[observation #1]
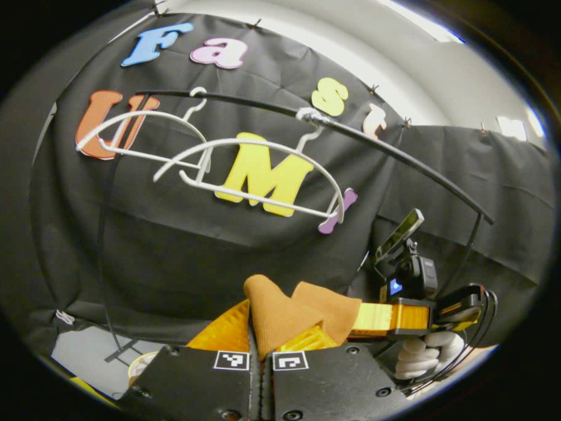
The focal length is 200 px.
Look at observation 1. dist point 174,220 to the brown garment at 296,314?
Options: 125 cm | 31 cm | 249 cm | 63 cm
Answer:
63 cm
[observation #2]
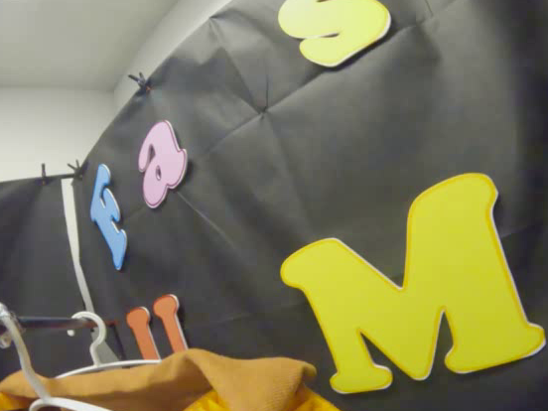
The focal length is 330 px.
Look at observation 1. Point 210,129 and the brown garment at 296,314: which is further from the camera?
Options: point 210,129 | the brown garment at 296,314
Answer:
point 210,129
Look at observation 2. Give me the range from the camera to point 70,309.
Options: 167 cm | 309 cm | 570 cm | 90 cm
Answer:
90 cm
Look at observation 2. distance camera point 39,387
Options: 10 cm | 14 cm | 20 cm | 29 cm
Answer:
14 cm
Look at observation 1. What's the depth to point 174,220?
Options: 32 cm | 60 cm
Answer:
60 cm
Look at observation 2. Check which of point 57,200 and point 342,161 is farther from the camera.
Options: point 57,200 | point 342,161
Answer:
point 57,200
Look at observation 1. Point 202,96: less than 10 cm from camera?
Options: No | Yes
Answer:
No
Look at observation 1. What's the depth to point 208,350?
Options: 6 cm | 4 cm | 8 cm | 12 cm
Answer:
6 cm
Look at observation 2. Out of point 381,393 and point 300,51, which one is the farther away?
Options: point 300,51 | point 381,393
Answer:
point 300,51
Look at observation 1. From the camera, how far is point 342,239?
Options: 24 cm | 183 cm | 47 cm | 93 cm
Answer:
93 cm
